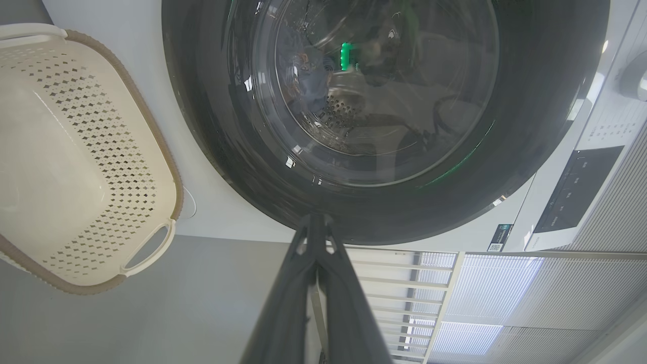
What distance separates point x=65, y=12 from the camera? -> I'd estimate 30.9 cm.
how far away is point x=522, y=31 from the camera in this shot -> Point x=522, y=31 sits about 24.3 cm away.
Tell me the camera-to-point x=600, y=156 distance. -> The depth is 29.0 cm.
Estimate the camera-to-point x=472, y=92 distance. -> The camera is 28.9 cm from point x=472, y=92.
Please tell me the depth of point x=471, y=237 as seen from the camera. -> I'd estimate 38.7 cm.
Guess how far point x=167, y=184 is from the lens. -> 41.2 cm, roughly.
